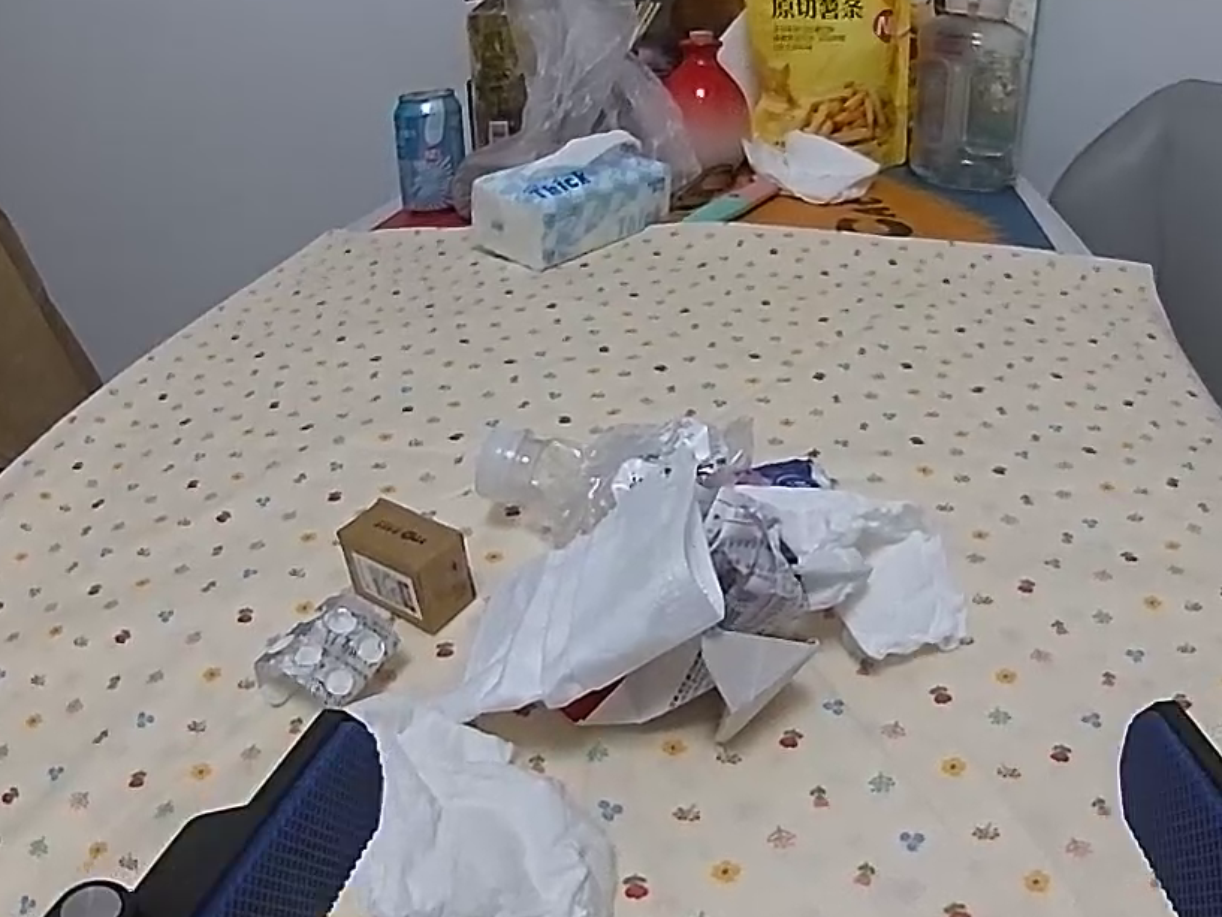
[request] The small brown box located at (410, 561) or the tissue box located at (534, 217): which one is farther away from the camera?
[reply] The tissue box
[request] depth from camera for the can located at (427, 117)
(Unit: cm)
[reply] Around 77.0 cm
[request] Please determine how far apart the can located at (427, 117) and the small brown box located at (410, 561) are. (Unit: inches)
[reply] Around 23.6 in
